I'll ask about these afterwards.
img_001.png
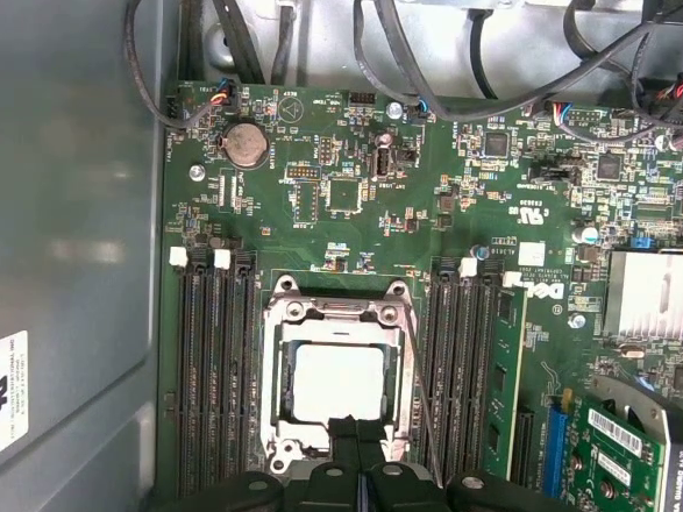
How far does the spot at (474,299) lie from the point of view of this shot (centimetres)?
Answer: about 23.5cm
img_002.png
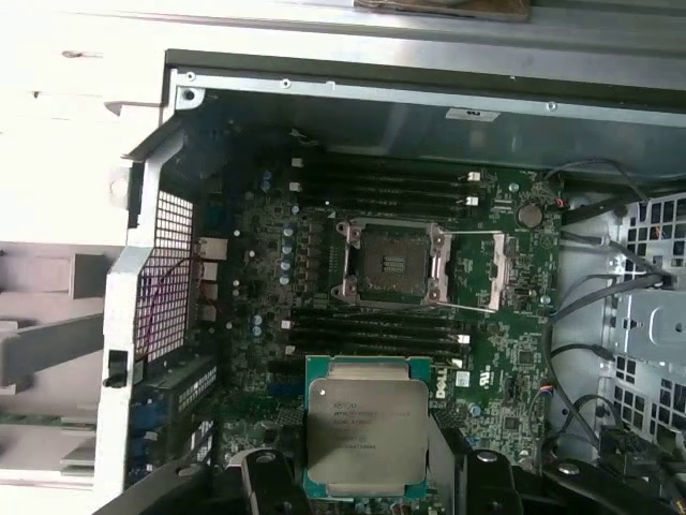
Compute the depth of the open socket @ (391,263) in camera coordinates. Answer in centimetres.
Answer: about 37.1cm
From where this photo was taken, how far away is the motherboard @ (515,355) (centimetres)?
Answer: about 37.3cm
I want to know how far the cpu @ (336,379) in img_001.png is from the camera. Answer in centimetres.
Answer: about 23.0cm
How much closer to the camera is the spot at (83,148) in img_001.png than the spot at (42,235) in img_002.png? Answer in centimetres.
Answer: 23.5cm
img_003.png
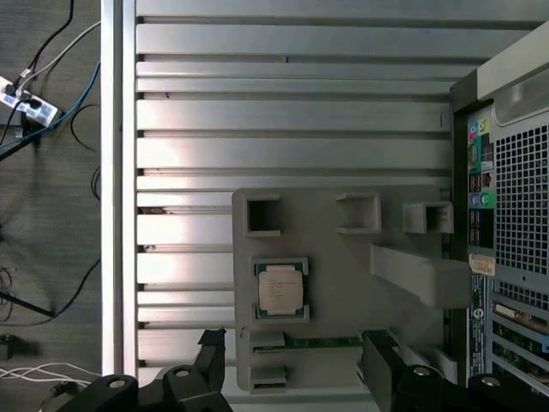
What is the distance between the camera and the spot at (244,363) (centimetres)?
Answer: about 34.8cm
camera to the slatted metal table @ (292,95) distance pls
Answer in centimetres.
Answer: about 35.8cm
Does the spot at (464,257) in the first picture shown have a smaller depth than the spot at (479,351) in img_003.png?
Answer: yes
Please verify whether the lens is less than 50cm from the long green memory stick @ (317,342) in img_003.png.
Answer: yes
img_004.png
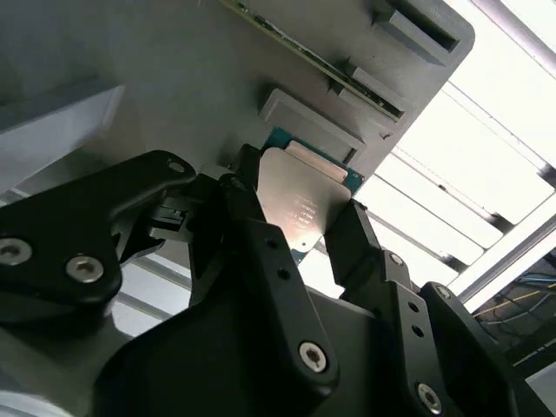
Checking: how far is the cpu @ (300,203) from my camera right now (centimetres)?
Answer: about 14.7cm
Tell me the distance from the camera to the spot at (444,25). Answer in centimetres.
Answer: about 14.6cm
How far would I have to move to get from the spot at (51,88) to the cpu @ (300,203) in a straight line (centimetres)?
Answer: about 14.7cm
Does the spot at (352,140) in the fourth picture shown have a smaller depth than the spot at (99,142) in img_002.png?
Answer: yes
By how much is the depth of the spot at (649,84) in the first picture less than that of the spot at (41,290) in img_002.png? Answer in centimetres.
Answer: 13.9cm
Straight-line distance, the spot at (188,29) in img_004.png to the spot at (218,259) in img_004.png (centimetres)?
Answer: about 12.9cm
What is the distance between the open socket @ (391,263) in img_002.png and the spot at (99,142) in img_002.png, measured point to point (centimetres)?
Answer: about 29.3cm
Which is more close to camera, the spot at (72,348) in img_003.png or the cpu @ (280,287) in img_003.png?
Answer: the cpu @ (280,287) in img_003.png
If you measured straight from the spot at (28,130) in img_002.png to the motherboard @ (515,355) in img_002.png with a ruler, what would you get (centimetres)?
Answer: about 49.2cm
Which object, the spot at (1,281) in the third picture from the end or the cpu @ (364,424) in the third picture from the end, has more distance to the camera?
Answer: the spot at (1,281) in the third picture from the end
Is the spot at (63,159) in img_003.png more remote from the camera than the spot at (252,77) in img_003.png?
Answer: yes
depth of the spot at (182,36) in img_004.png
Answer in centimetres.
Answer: about 16.9cm
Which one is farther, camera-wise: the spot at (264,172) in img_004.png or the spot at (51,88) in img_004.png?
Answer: the spot at (51,88) in img_004.png
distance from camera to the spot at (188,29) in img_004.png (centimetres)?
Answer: about 16.7cm
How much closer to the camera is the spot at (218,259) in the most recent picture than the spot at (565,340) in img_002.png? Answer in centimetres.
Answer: 29.0cm
